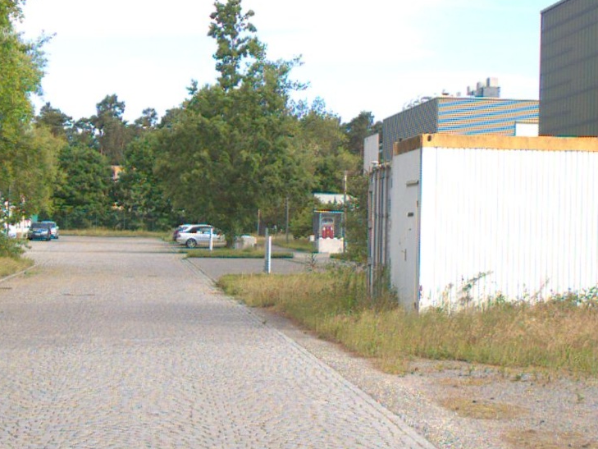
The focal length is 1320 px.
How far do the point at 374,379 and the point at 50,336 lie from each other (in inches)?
254

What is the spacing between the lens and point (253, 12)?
249 ft

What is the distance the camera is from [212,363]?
1505 cm

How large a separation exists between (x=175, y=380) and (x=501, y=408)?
10.9 ft

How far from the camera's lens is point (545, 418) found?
11127 mm

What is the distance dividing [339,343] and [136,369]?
14.2ft

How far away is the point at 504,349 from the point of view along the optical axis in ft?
52.3

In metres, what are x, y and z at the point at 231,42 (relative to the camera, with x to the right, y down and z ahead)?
(-3.85, -9.93, 75.81)

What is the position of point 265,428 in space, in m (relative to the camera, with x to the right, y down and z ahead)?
(-0.27, 1.50, 10.28)

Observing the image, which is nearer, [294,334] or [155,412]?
[155,412]

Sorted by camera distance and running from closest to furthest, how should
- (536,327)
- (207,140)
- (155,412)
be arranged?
(155,412), (536,327), (207,140)

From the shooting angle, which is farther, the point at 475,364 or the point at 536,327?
the point at 536,327

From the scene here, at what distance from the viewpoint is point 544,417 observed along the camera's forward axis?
11.2 meters

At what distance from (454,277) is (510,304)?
3.94 feet

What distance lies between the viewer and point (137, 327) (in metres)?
20.1

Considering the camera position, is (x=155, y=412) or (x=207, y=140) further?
(x=207, y=140)

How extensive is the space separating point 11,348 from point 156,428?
7012mm

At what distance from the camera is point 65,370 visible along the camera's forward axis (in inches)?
557

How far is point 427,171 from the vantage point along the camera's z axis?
1956 centimetres

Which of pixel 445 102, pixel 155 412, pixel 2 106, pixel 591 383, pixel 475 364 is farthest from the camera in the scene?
pixel 445 102

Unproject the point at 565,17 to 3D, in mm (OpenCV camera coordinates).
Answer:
(10702, -7955, 54445)

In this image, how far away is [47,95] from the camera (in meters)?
46.6

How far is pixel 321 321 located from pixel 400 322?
250 centimetres
